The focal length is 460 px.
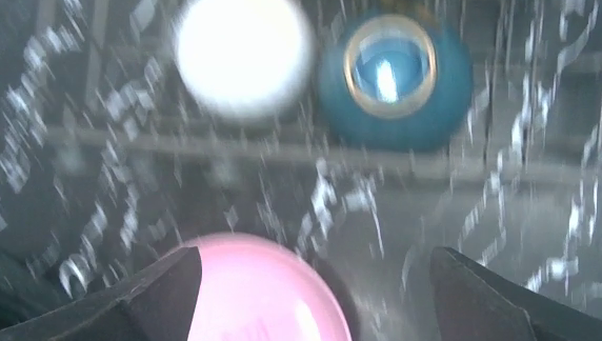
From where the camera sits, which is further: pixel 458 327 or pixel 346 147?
pixel 346 147

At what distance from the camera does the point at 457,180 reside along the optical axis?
0.362 metres

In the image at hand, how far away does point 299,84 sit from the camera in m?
0.366

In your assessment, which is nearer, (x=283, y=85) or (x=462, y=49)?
(x=462, y=49)

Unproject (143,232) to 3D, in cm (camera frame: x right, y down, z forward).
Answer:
(-14.6, 5.8, 42.8)

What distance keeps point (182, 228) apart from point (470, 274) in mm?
344

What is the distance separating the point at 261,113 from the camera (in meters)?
0.398

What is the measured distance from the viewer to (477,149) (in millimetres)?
360

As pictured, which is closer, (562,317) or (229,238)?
(562,317)

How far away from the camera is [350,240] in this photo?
14.94 inches

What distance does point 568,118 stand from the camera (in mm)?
345

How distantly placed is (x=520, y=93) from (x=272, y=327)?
0.280 metres

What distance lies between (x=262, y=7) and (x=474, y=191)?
21.4 centimetres

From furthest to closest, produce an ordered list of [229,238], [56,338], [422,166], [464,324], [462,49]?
1. [229,238]
2. [422,166]
3. [462,49]
4. [464,324]
5. [56,338]

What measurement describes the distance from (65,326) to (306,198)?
0.312m

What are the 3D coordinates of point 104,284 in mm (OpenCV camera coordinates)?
(-186, 109, 434)

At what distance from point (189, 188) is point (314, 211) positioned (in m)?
0.117

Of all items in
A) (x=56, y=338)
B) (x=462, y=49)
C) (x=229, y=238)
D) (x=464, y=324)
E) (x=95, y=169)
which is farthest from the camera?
(x=95, y=169)

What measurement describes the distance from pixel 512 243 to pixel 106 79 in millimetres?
393

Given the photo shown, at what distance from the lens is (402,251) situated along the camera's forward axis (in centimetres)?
36.8

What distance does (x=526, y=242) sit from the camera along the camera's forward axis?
1.132 feet

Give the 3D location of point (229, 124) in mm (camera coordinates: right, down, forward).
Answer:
(-63, -40, 414)

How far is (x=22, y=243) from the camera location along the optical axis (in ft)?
1.510
